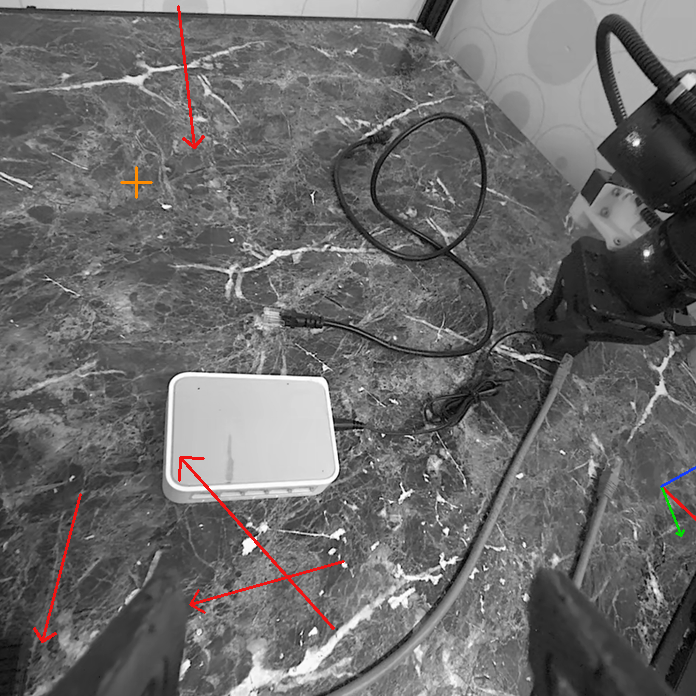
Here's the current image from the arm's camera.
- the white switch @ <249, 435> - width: 0.071 meters.
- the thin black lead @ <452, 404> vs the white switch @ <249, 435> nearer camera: The white switch.
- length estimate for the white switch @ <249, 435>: 0.103 meters.
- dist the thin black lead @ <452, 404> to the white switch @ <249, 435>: 0.174 meters.
